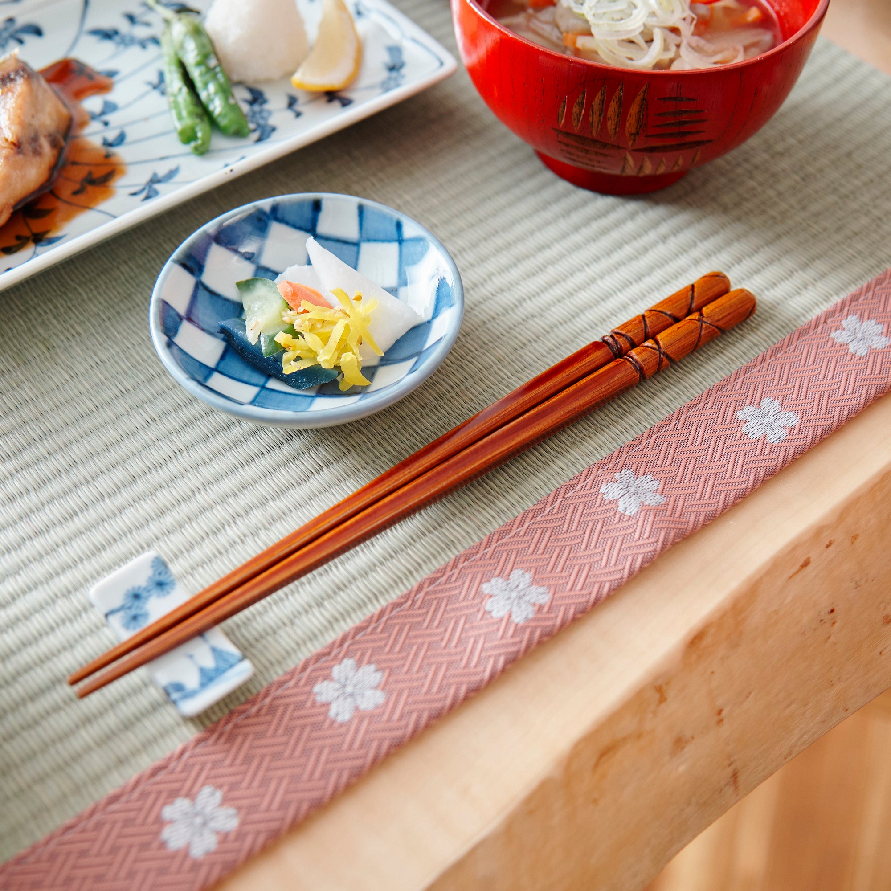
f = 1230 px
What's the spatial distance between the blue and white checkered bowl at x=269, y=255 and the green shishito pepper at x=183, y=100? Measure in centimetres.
9 cm
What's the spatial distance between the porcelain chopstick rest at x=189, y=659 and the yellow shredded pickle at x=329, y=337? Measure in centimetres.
10 cm
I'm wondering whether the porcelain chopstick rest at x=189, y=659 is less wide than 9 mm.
No
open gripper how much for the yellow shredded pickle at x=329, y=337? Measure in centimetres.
3 cm
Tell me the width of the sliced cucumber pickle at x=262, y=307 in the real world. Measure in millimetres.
18 mm
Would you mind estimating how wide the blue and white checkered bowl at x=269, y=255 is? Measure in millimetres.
97 mm
